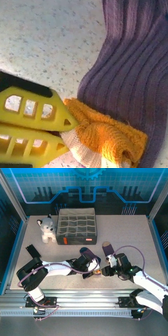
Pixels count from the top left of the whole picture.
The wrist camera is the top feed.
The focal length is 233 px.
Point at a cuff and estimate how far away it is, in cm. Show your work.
Position in the image: (108, 140)
Edges: (85, 167), (110, 117)
Size in pixels = √((110 - 85)² + (167 - 117)²) = 56 px
Physical size ≈ 3.7 cm
Distance from the camera = focal length · physical size / size in pixels = 233 · 3.7 / 56 = 15.4 cm
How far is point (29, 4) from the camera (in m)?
0.245
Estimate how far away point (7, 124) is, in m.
0.130
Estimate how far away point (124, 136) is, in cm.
14.8
